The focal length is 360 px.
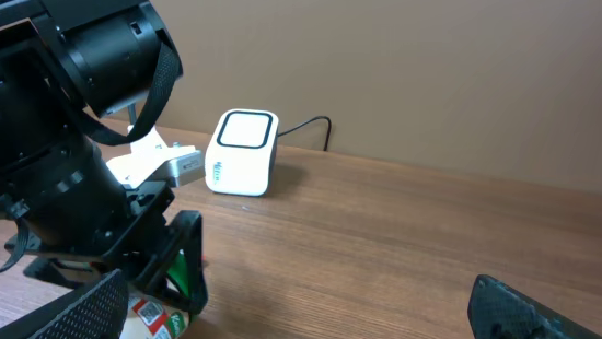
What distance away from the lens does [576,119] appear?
1.716 ft

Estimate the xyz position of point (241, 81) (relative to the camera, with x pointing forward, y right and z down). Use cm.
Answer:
(63.4, -10.7, -15.9)

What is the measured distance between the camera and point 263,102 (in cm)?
64.1

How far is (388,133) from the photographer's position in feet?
1.985

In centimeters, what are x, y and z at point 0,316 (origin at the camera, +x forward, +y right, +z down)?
(30.1, -25.6, 12.5)

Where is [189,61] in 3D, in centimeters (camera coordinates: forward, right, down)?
(64.3, -20.3, -19.8)

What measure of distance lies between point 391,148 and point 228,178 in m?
0.291

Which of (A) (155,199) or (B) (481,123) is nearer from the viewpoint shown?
(A) (155,199)

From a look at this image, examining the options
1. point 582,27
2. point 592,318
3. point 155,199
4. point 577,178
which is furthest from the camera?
point 577,178

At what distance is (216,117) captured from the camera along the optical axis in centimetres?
67.9

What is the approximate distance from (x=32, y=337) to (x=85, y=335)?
17mm

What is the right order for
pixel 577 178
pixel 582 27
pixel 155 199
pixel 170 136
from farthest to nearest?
pixel 170 136
pixel 577 178
pixel 582 27
pixel 155 199

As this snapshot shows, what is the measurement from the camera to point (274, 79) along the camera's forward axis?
0.617 metres

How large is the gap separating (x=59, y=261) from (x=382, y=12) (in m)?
0.507

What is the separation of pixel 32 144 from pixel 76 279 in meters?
0.091

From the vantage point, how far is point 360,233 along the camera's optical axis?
0.433 metres

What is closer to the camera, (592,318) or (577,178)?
(592,318)

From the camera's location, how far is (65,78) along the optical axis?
0.560 ft

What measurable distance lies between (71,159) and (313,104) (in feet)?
1.520

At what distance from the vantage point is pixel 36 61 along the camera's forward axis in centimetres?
17.0

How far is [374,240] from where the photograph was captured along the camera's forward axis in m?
0.423

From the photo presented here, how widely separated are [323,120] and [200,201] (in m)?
0.262

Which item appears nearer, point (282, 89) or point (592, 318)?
point (592, 318)
